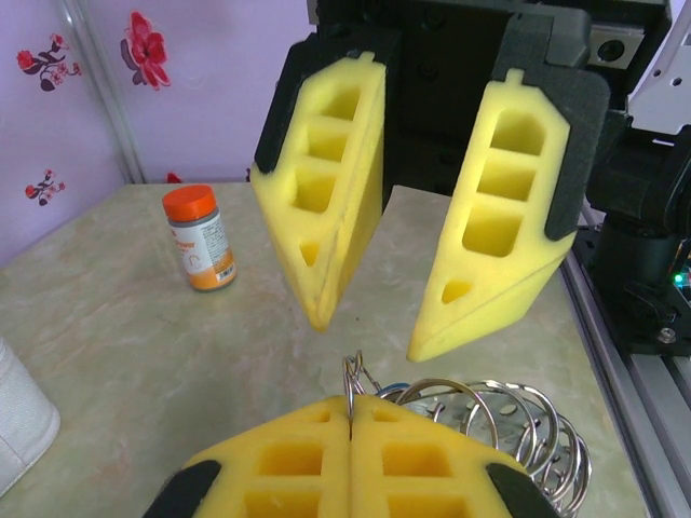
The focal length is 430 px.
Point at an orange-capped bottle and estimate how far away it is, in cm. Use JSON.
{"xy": [190, 207], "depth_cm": 42.2}
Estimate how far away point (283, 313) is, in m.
0.43
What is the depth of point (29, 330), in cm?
44.6
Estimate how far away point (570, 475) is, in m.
0.24
